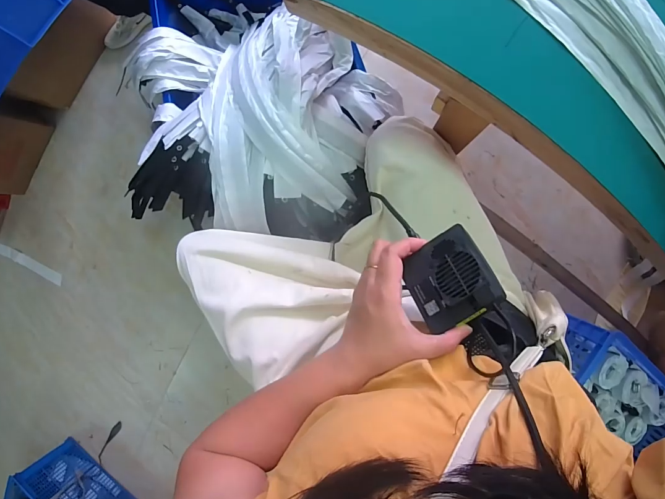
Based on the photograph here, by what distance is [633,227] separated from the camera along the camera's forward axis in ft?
1.172

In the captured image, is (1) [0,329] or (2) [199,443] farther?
(1) [0,329]

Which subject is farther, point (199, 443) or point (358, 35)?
point (358, 35)

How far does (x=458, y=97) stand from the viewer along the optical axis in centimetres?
39.6

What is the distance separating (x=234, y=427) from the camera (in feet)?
1.067

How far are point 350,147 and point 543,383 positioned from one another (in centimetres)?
49.9

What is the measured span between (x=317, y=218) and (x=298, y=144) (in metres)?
0.148

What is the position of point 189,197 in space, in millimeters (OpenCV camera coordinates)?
(-268, -101, 679)

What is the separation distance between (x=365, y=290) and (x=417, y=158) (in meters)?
0.243

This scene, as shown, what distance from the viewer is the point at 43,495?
2.729ft

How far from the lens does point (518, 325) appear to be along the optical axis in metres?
0.349

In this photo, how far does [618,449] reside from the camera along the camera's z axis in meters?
0.176

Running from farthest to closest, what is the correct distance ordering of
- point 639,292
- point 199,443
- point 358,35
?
point 639,292 → point 358,35 → point 199,443

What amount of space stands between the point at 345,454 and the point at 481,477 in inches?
3.49

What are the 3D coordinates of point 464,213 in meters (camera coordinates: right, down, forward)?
(0.171, -0.049, 0.472)

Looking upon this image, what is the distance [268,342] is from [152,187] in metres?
0.412

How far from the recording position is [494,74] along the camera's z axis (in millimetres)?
343

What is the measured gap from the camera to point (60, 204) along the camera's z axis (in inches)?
44.58

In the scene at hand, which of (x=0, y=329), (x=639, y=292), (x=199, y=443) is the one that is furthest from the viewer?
(x=0, y=329)

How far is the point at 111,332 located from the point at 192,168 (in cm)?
80.7

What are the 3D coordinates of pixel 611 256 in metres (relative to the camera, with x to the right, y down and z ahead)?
(0.897, 0.009, 0.982)

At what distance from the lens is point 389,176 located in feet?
1.671
